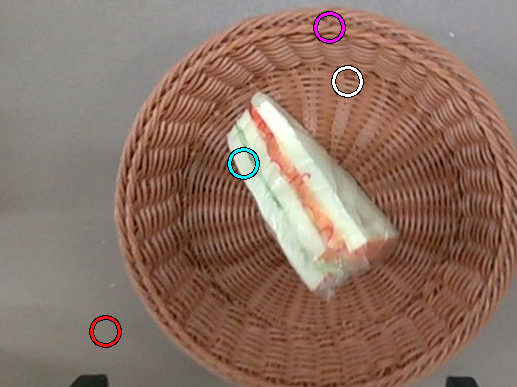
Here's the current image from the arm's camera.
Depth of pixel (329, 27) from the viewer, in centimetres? 37.0 cm.
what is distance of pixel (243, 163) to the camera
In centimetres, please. 40.5 cm.
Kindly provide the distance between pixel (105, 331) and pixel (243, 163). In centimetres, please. 21.5 cm.
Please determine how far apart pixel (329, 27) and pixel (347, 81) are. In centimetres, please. 5.9 cm.
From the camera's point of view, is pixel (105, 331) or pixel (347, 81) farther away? Pixel (105, 331).
